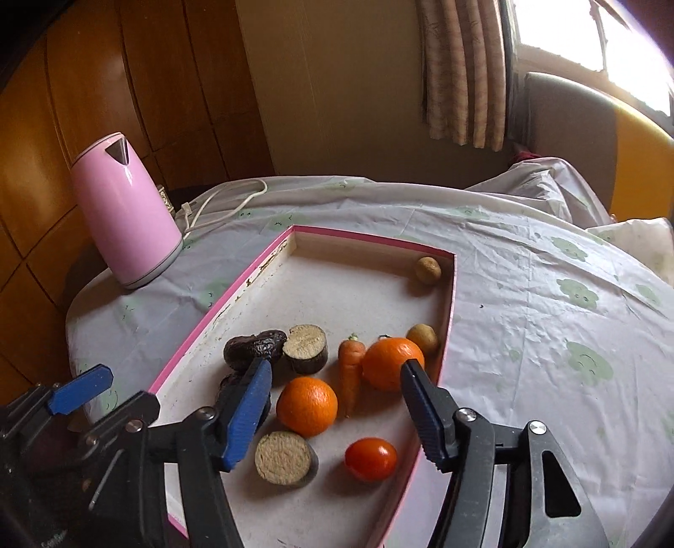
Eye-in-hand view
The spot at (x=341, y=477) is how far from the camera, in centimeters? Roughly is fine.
13 centimeters.
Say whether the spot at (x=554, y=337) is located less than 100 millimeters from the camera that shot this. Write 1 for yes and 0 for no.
0
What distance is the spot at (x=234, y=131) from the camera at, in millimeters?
1218 millimeters.
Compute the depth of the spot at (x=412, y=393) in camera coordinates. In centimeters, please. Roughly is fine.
9 centimeters.
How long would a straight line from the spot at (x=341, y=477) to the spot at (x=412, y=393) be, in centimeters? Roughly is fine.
9 centimeters.
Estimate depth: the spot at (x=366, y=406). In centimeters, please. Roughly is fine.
17 centimeters.
